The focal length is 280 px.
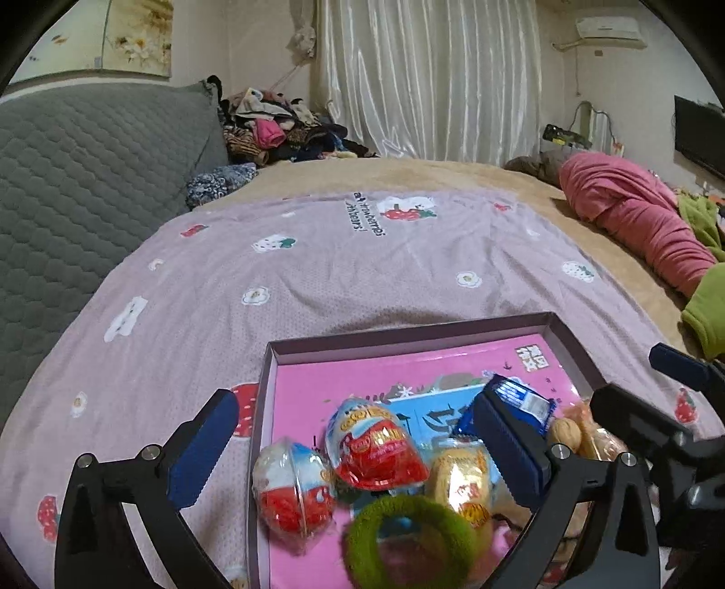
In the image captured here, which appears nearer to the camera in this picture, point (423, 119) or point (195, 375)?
point (195, 375)

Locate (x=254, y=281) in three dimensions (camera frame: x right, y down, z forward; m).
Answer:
(-0.137, -0.039, 0.355)

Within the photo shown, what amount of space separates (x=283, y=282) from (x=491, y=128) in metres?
2.726

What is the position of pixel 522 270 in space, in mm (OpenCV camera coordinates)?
(241, -58, 356)

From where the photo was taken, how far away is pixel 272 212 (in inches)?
22.64

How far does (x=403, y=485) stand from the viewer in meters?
0.138

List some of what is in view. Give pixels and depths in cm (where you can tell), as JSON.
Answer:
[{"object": "shallow cardboard box", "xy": [572, 338], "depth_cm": 23.0}, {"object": "lilac strawberry blanket", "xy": [317, 272], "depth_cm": 36.7}, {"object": "fuzzy green hair ring", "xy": [410, 539]}]

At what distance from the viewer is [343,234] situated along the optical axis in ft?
1.518

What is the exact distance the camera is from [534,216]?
0.562 metres

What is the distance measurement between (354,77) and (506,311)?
228.0 cm

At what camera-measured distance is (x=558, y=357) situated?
240mm

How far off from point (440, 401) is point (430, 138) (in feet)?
7.993

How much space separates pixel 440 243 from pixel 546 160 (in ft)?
4.149

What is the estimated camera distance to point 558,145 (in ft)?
6.086

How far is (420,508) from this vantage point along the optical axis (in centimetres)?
12.1

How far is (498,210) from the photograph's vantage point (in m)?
0.576

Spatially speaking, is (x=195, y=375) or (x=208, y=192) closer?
(x=195, y=375)

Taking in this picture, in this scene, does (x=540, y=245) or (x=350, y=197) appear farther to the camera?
(x=350, y=197)
